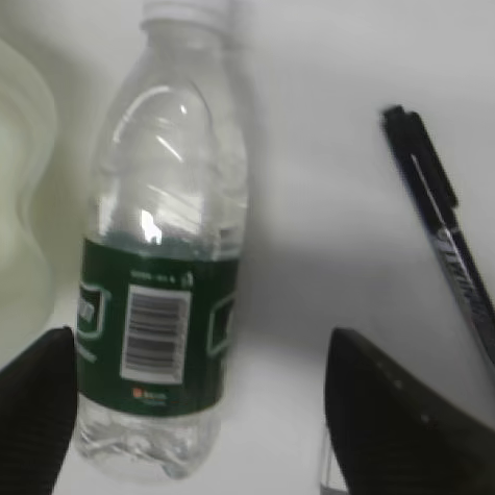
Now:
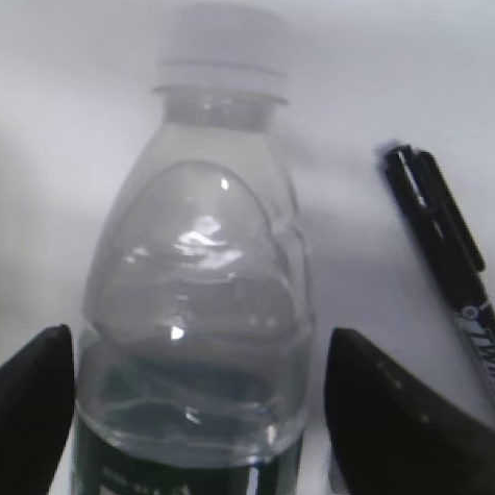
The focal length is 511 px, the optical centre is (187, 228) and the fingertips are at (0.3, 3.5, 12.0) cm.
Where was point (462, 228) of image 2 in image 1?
[440, 172]
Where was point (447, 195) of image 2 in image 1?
[431, 149]
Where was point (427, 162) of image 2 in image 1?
[416, 120]
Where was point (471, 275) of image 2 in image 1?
[447, 208]
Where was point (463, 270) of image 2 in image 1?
[440, 204]
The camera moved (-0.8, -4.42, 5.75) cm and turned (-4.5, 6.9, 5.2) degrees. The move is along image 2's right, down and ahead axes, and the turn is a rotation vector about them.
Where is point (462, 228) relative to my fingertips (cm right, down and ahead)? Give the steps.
Same point in image 1: (440, 172)
Lens distortion: small
Corrected for the turn = (440, 172) rotated by (4.5, -6.9, -5.2) degrees = (363, 115)
Parallax in y = 115 - 228 = -113 px
Pixels from centre = 115 - 228 = -113 px
Depth = (focal length · move down - pixels from centre · move ahead) / parallax = (511 · (-4.42) - (-113) · 5.75) / (-113) = (-2258.62 - (-649.75)) / (-113) = -1608.87 / (-113) = 14.2 cm
Right of the camera = (x - centre x) · depth / focal length = (462 - 187) · 14.2 / 511 = 7.6 cm
Down from the camera = (y - centre y) · depth / focal length = (228 - 228) · 14.2 / 511 = 0.0 cm
Offset = (right, down, depth) - fingertips = (7.6, 0.0, 14.2) - (0.3, 3.5, 12.0) = (7.3, -3.5, 2.2) cm
Between the fingers? no
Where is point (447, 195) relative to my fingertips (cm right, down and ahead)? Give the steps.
Same point in image 1: (431, 149)
Lens distortion: small
Corrected for the turn = (431, 149) rotated by (4.5, -6.9, -5.2) degrees = (353, 94)
Parallax in y = 94 - 195 = -101 px
Pixels from centre = 94 - 228 = -134 px
Depth = (focal length · move down - pixels from centre · move ahead) / parallax = (511 · (-4.42) - (-134) · 5.75) / (-101) = (-2258.62 - (-770.5)) / (-101) = -1488.12 / (-101) = 14.7 cm
Right of the camera = (x - centre x) · depth / focal length = (447 - 187) · 14.7 / 511 = 7.5 cm
Down from the camera = (y - centre y) · depth / focal length = (195 - 228) · 14.7 / 511 = -0.9 cm
Offset = (right, down, depth) - fingertips = (7.5, -0.9, 14.7) - (0.3, 3.5, 12.0) = (7.2, -4.4, 2.7) cm
Between the fingers? no
